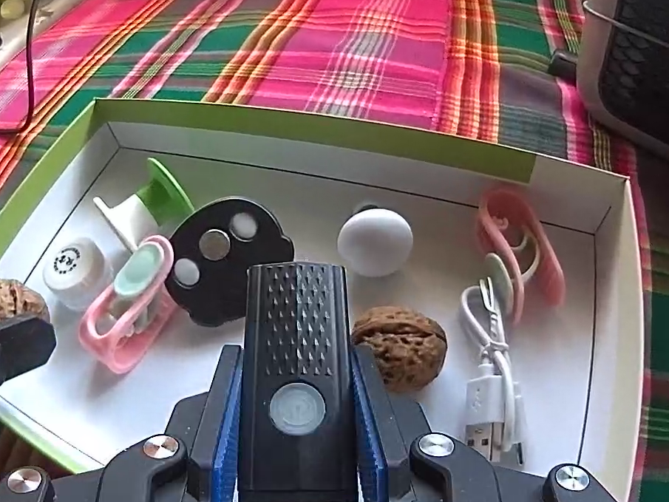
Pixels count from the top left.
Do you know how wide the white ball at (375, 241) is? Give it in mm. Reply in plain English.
The white ball at (375, 241) has a width of 25 mm.

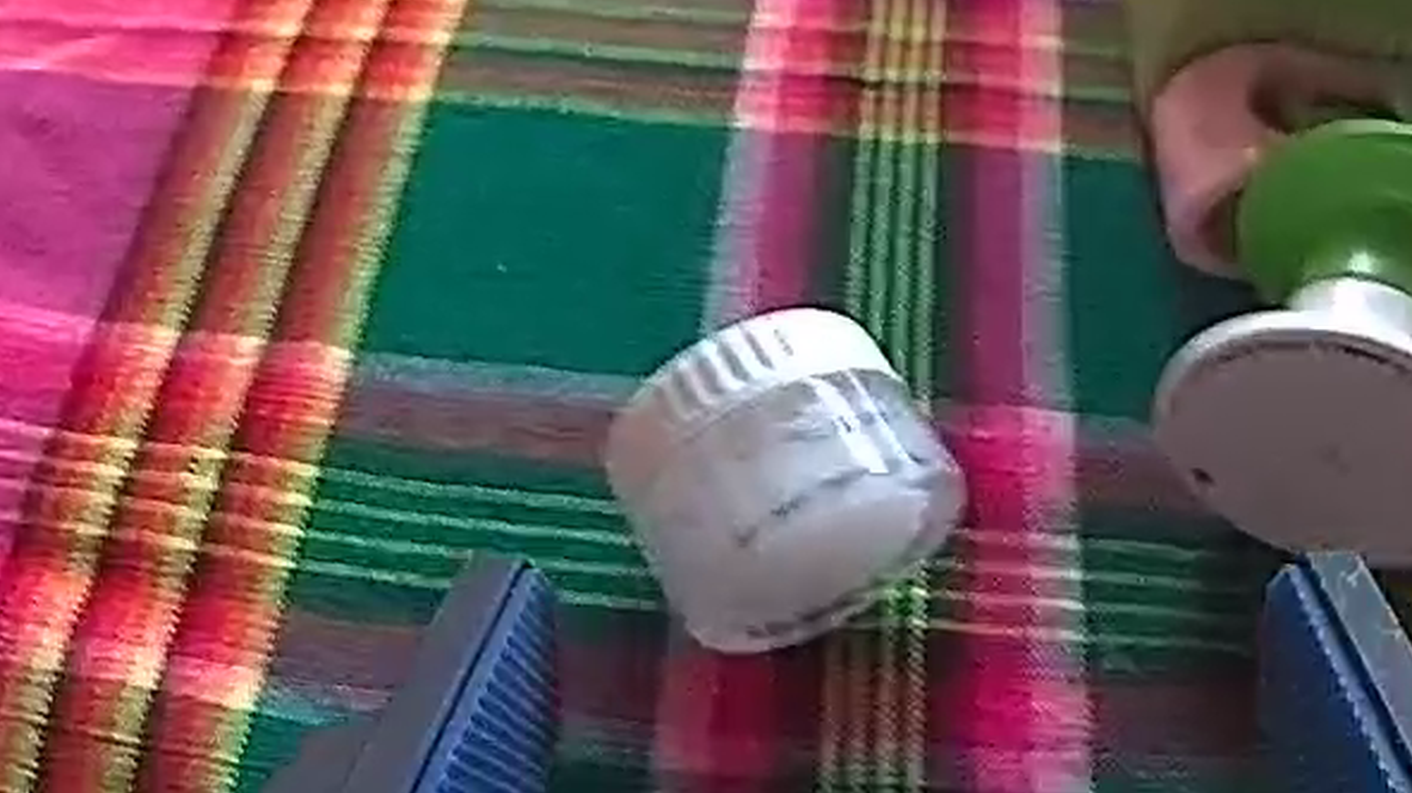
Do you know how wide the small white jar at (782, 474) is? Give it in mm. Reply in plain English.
The small white jar at (782, 474) has a width of 25 mm.

